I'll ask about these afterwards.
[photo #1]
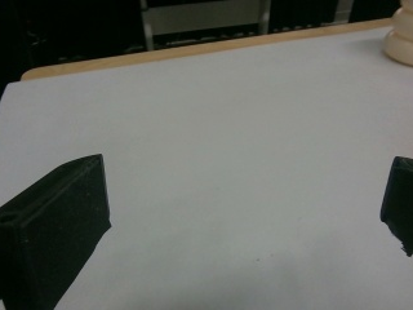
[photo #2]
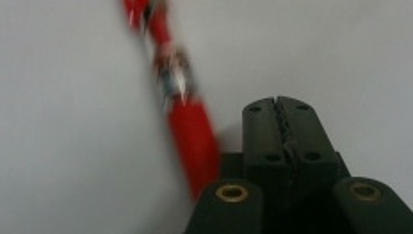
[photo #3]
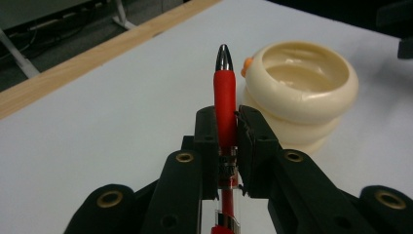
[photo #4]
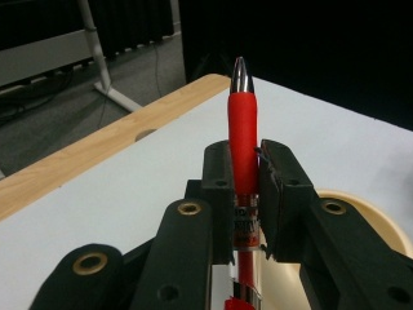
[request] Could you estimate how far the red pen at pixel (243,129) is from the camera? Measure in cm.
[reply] 10.0
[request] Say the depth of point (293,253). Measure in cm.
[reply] 7.9
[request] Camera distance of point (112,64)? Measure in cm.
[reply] 223.6
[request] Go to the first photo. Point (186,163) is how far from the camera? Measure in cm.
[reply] 25.0
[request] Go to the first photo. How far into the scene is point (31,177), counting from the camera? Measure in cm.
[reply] 24.5
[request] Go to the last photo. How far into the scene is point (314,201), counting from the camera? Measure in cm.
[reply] 7.4
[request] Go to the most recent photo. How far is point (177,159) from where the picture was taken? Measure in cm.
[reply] 38.5
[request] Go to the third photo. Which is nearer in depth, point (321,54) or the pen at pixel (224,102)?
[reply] pen at pixel (224,102)
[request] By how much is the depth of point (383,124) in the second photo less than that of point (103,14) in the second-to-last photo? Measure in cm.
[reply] 178.6
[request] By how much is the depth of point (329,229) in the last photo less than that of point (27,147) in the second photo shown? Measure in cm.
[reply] 5.5
